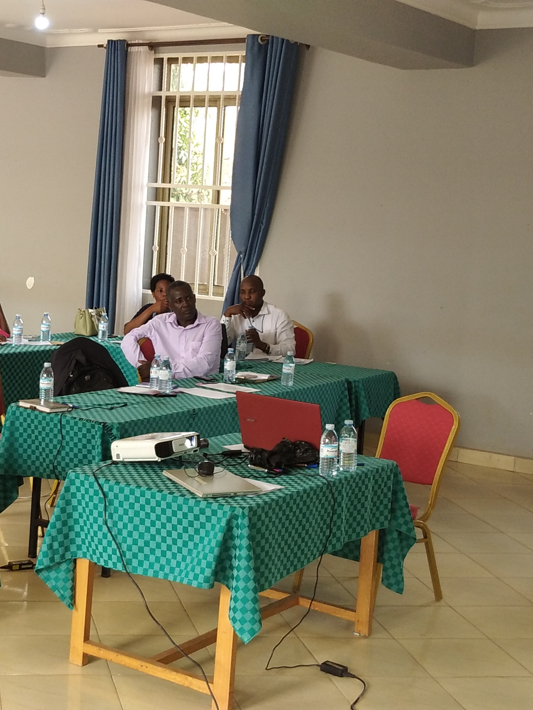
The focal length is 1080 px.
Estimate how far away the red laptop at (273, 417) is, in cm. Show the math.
Edge pixels: (238, 418), (321, 426)
Real size ≈ 29.6 cm
Size in the image = √((321 - 238)² + (426 - 418)²) = 83 px
Depth = focal length · real size / size in the image = 1080 · 29.6 / 83 = 385.2 cm
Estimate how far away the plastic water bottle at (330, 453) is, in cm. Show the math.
Edge pixels: (328, 423), (328, 476)
Real size ≈ 18.5 cm
Size in the image = 476 - 423 = 53 px
Depth = focal length · real size / size in the image = 1080 · 18.5 / 53 = 377.0 cm
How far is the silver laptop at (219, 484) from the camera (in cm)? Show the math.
Edge pixels: (163, 471), (263, 490)
Real size ≈ 32.4 cm
Size in the image = √((263 - 163)² + (490 - 471)²) = 102 px
Depth = focal length · real size / size in the image = 1080 · 32.4 / 102 = 343.1 cm
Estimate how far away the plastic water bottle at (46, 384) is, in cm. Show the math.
Edge pixels: (47, 361), (46, 406)
Real size ≈ 20.1 cm
Size in the image = √((47 - 46)² + (406 - 361)²) = 45 px
Depth = focal length · real size / size in the image = 1080 · 20.1 / 45 = 482.4 cm
